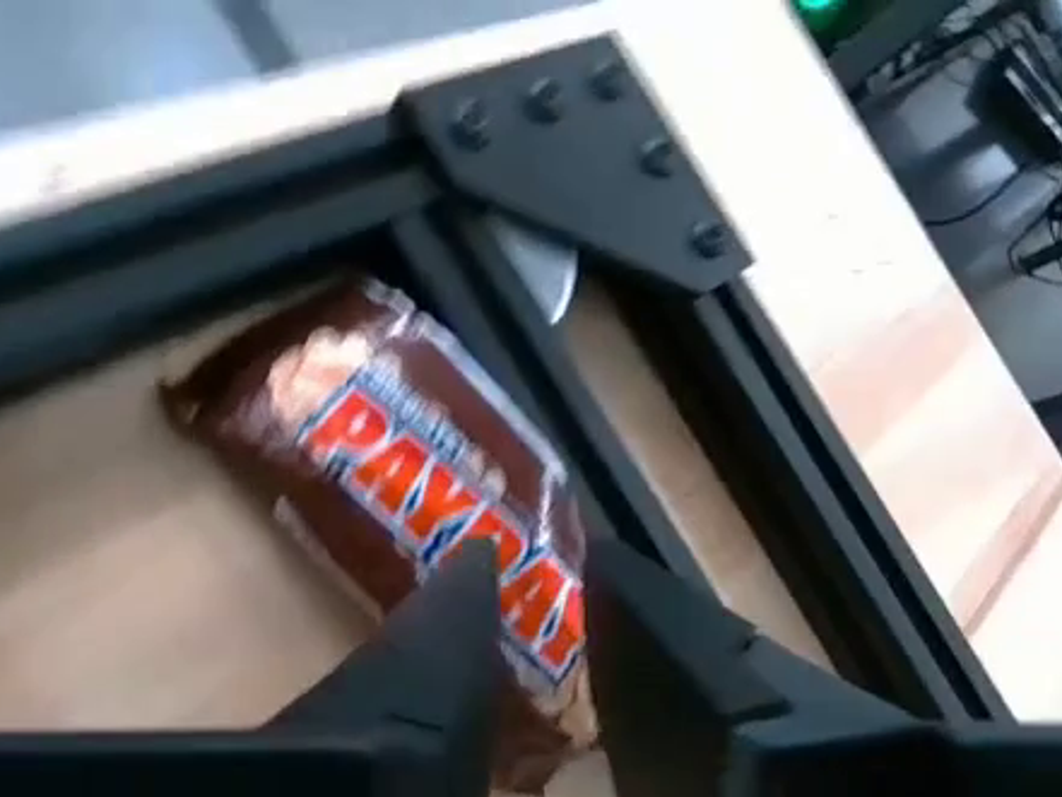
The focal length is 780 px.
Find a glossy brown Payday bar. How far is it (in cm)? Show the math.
Pixel: (347, 408)
Edge pixels: (354, 584), (530, 427)
Apparent size = sqrt((530 - 354)^2 + (584 - 427)^2) = 236 px
Physical size ≈ 3.7 cm
Distance = focal length * physical size / apparent size = 780 * 3.7 / 236 = 12.2 cm
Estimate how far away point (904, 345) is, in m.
0.223
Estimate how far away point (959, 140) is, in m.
1.795
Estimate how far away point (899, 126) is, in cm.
173.1
